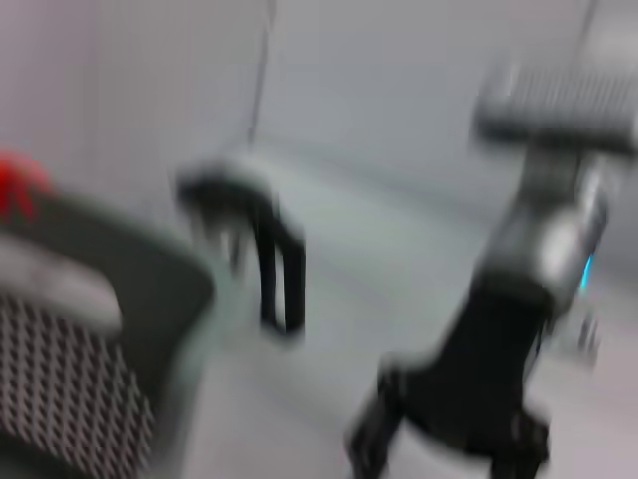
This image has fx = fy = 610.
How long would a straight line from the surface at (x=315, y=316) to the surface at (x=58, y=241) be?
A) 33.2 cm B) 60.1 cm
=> A) 33.2 cm
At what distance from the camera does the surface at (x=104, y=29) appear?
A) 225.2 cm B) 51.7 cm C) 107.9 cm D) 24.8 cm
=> B) 51.7 cm
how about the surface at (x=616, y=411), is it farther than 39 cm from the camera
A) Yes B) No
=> A) Yes
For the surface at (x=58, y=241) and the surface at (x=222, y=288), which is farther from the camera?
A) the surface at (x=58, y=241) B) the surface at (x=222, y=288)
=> A) the surface at (x=58, y=241)
